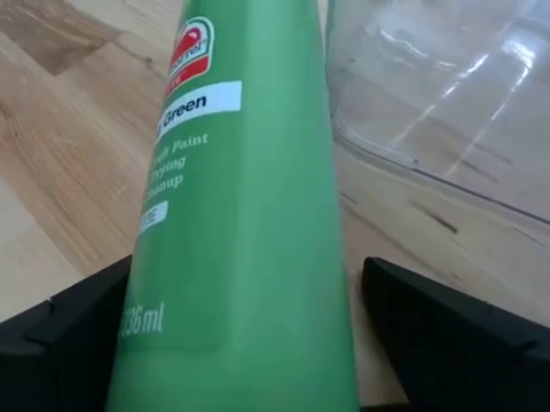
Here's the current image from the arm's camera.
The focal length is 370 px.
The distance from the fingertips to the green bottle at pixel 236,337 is 4.6 centimeters.
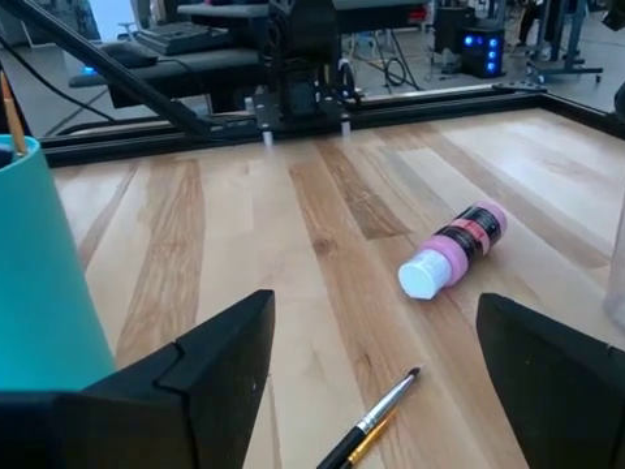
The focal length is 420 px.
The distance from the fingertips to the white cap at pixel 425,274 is 15.9 centimeters.
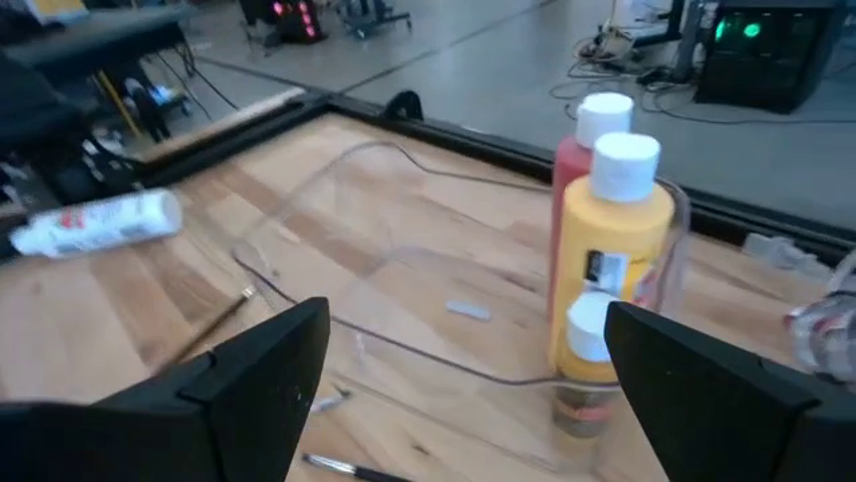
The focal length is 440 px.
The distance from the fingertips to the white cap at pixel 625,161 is 11.8 centimeters.
